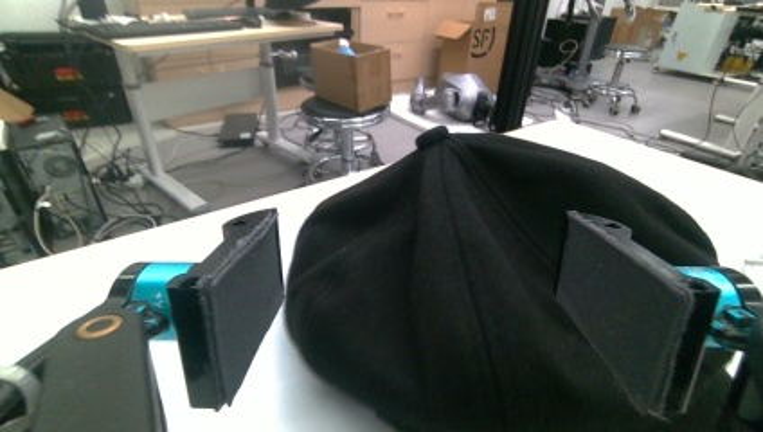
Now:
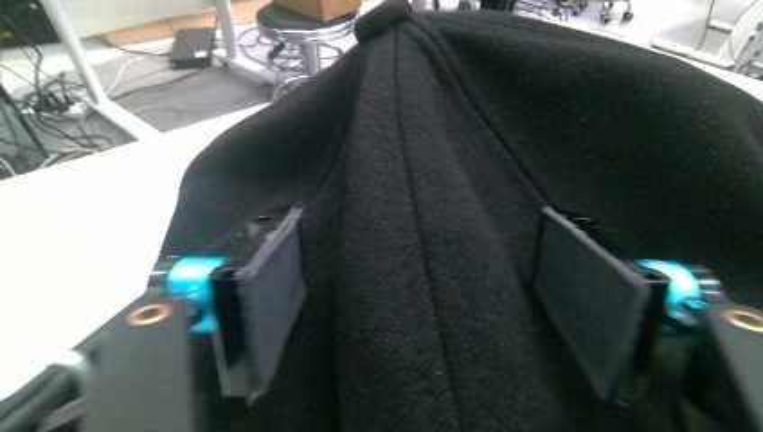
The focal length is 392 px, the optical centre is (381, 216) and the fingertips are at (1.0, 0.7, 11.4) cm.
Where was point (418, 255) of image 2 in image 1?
[461, 268]
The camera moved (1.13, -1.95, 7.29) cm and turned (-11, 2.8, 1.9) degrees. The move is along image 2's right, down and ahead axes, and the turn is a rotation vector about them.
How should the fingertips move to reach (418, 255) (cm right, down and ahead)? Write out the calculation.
Match in image 1: (461, 268)
Lens distortion: small
Corrected for the turn = (461, 268) rotated by (11, -2.8, -1.9) degrees = (441, 190)
Shift in y = 190 − 255 = -65 px
Pixels from centre = 190 − 216 = -26 px
Depth = (focal length × move down − pixels from centre × move ahead) ÷ shift = (392 × (-1.95) − (-26) × 7.29) ÷ (-65) = (-764.4 − (-189.54)) ÷ (-65) = -574.86 ÷ (-65) = 8.8 cm
Right of the camera = (x − centre x) × depth ÷ focal length = (418 − 381) × 8.8 ÷ 392 = 0.8 cm
Down from the camera = (y − centre y) × depth ÷ focal length = (255 − 216) × 8.8 ÷ 392 = 0.9 cm
From the fingertips = (right, down, depth) − fingertips = (0.8, 0.9, 8.8) − (1.0, 0.7, 11.4) = (-0.2, 0.2, -2.6) cm
Between the fingers? yes
